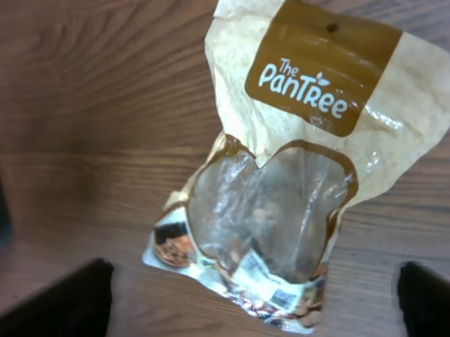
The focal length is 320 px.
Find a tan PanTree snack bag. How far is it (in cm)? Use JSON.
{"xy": [340, 90], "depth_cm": 16.3}
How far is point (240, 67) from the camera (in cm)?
18.8
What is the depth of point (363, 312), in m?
0.229
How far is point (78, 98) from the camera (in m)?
0.306
